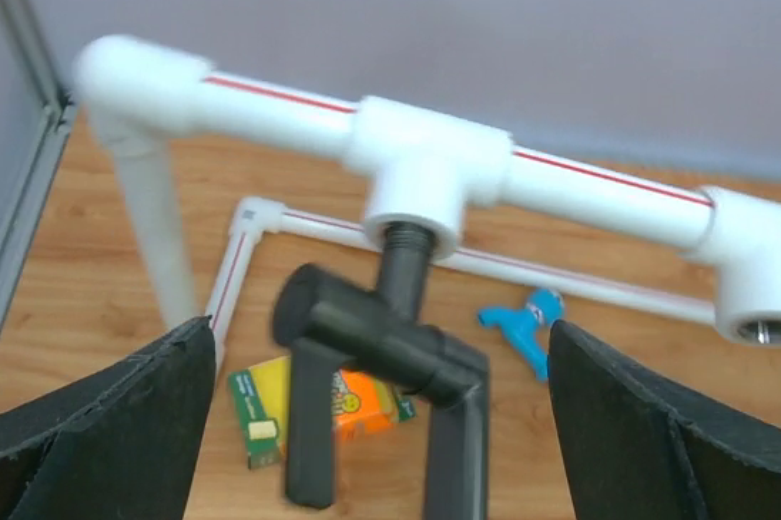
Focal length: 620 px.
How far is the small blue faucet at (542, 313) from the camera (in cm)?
64.7
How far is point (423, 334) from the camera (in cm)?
20.5
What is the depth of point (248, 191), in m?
0.690
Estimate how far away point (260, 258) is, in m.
0.650
